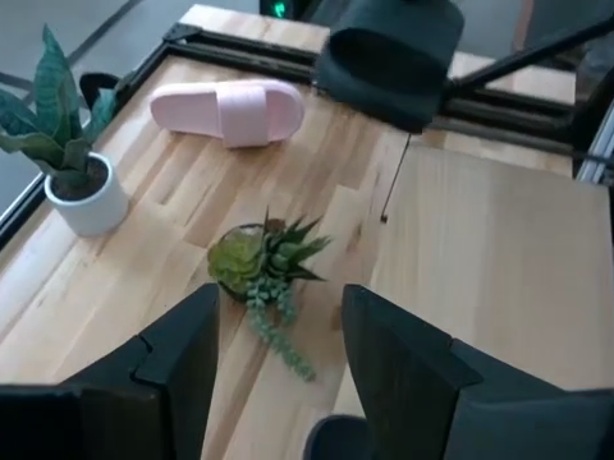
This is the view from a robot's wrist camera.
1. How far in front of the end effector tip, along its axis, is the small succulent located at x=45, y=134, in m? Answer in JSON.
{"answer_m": 0.353}
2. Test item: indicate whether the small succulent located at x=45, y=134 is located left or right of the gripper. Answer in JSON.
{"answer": "left"}
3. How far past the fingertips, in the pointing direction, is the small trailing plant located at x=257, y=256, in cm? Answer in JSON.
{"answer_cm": 34.3}
